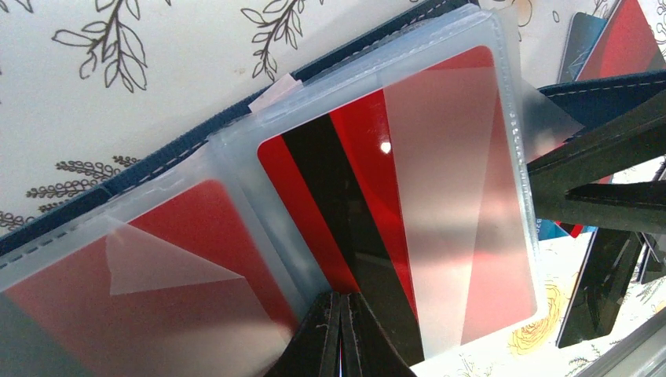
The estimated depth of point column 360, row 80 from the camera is 0.07m.
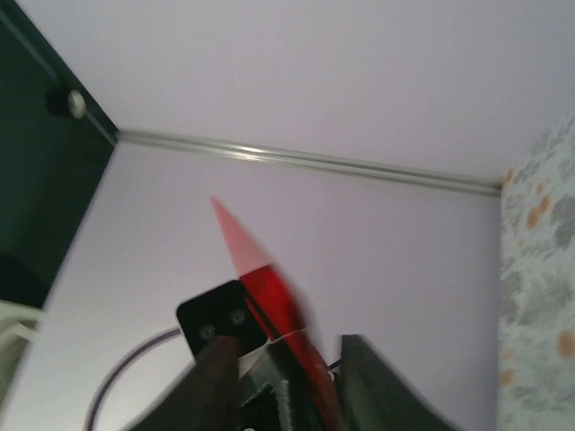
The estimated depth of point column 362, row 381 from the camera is 0.07m.
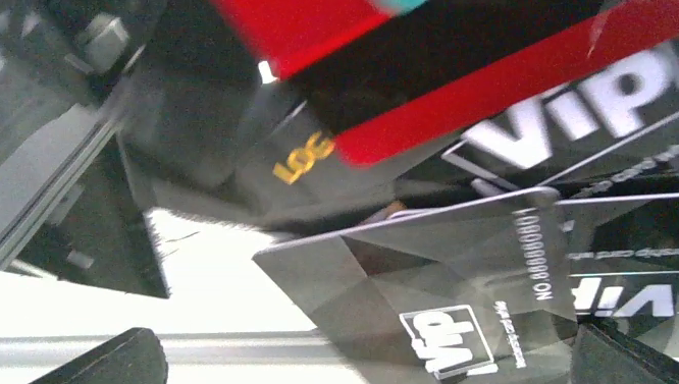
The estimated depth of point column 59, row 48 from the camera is 0.06m.
